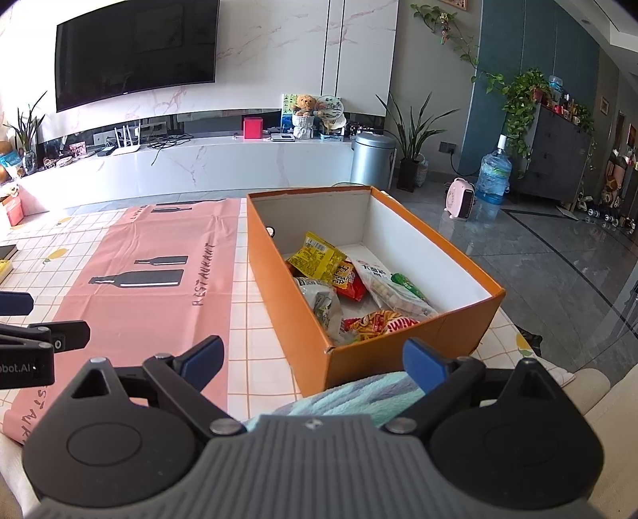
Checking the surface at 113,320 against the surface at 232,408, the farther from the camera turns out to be the surface at 113,320.
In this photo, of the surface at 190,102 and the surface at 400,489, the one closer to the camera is the surface at 400,489.
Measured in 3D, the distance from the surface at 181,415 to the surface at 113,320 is 36.7 cm.
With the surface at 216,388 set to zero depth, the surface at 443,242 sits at 7.6 cm.
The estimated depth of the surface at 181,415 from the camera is 6.1 cm.
